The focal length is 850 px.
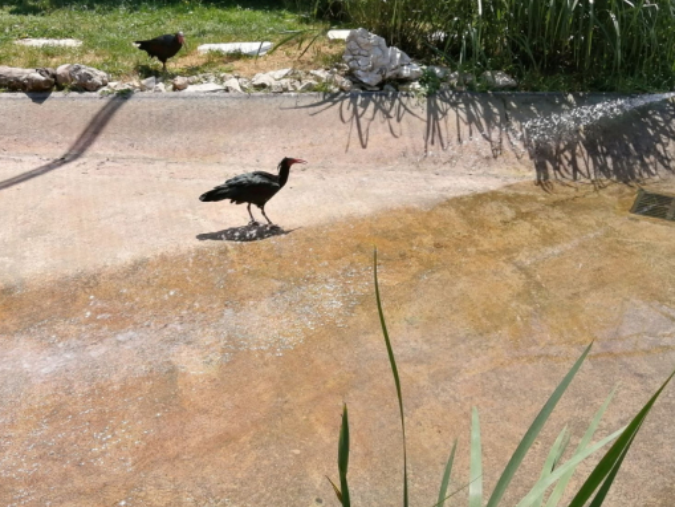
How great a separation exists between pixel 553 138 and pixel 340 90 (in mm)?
1676

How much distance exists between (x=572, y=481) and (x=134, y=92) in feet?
14.7

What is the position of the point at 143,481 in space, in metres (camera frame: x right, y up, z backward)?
(-0.70, -0.82, -3.04)

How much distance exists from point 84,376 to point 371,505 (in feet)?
4.61

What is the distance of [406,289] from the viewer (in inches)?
178

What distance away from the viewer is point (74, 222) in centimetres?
498

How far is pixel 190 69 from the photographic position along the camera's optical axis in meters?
7.05

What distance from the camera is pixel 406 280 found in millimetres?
4619

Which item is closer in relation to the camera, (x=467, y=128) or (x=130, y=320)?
(x=130, y=320)

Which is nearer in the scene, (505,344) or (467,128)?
(505,344)

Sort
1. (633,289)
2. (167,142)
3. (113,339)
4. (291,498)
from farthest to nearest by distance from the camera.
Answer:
(167,142) > (633,289) > (113,339) > (291,498)

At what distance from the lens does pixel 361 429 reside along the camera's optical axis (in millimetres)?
3404

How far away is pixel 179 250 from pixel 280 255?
22.4 inches

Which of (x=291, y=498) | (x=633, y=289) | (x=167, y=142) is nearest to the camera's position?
(x=291, y=498)

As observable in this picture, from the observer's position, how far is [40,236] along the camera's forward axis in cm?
477

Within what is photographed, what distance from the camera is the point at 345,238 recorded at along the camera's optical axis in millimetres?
5051

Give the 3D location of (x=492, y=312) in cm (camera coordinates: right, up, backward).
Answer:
(78, -30, -436)

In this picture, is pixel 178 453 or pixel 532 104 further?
pixel 532 104

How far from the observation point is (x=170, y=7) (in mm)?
9596

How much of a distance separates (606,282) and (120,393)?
270 cm

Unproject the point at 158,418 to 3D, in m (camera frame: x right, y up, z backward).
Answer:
(-0.72, -0.66, -3.40)

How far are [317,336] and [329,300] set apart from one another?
35cm

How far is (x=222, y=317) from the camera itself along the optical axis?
4.14 meters
